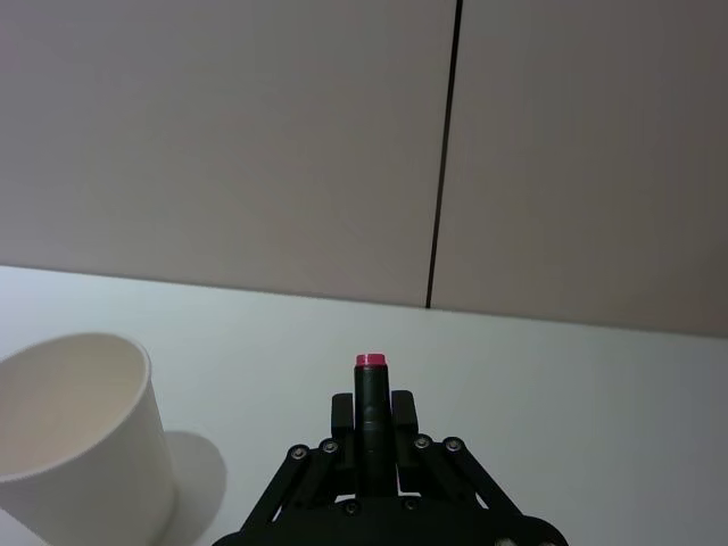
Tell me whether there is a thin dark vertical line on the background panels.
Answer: Yes, there is.
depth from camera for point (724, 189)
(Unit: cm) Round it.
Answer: 34
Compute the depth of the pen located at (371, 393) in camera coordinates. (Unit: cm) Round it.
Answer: 16
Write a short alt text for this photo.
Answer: A black robotic gripper holds a dark, pen-like object with a pinkish-red tip above a white surface, with a white cup to the left.
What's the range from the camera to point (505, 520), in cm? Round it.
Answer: 11
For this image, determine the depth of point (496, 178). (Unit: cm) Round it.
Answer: 36
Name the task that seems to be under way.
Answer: Possibly putting a pen in a cup
